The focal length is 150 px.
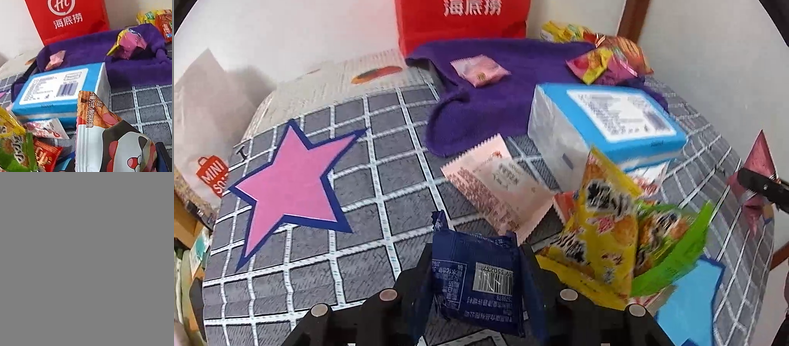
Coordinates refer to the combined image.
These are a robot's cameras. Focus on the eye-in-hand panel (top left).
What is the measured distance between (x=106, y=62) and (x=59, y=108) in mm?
180

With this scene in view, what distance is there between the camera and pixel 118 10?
0.507 meters

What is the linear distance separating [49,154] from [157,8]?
1.844 ft

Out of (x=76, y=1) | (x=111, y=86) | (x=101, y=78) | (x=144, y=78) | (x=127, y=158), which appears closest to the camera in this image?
(x=127, y=158)

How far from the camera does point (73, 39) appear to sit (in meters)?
0.450

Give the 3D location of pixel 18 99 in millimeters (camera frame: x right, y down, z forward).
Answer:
(-118, 19, 249)

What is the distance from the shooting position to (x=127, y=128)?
79 millimetres

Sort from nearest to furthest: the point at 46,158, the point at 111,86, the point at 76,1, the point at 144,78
the point at 46,158, the point at 144,78, the point at 111,86, the point at 76,1

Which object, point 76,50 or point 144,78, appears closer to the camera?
point 144,78

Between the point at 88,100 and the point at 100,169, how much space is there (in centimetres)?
3.6

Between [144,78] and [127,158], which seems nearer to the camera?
[127,158]

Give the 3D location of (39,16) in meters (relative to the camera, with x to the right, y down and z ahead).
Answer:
(-0.160, -0.221, 0.445)

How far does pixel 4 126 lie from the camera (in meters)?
0.215

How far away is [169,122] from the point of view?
0.182m

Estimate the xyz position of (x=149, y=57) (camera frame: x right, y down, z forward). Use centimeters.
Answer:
(13.0, -6.3, 30.0)

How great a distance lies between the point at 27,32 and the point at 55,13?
221 mm

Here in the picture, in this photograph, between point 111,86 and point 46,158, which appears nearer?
point 46,158

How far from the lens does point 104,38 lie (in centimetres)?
41.8

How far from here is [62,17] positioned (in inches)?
17.31

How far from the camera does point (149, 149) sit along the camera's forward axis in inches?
3.10

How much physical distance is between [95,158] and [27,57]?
595 mm

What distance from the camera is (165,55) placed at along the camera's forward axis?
0.252m

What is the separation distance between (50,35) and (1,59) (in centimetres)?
37.3
